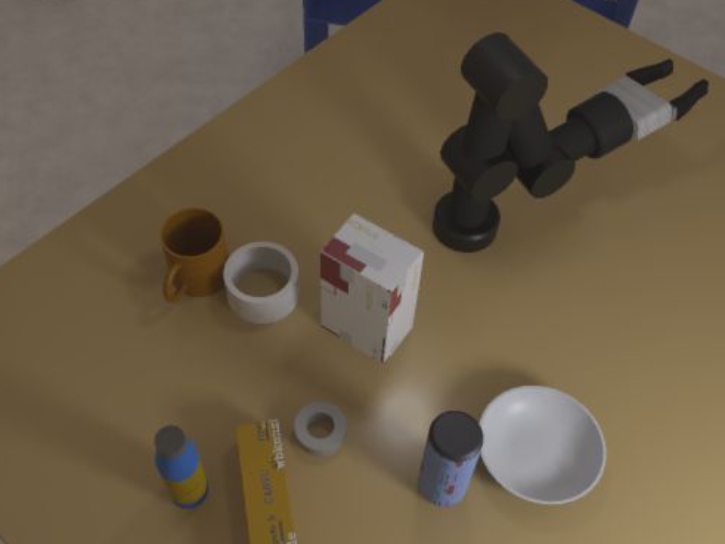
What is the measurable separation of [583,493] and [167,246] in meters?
0.563

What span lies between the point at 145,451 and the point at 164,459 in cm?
14.0

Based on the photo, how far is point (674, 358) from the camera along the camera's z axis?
1.035m

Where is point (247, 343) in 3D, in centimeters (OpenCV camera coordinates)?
(-14.2, 8.8, 102.6)

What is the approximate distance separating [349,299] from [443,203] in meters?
0.240

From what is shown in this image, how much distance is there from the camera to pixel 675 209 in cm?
116.6

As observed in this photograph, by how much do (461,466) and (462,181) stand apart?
0.351 metres

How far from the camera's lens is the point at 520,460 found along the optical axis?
0.949 metres

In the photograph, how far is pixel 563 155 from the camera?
1.044 m

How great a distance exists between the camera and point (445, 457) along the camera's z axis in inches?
32.03

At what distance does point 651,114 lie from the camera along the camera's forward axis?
1065 mm

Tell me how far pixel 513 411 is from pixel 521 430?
0.023 metres

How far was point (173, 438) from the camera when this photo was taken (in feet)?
2.649

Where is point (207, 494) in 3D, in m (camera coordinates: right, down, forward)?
(-0.171, 0.245, 0.916)

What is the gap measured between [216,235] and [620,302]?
51.8 cm

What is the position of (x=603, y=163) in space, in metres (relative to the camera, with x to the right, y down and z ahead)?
(0.339, -0.154, 1.211)

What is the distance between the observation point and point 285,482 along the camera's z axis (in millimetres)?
888

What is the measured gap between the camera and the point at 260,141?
3.998 ft
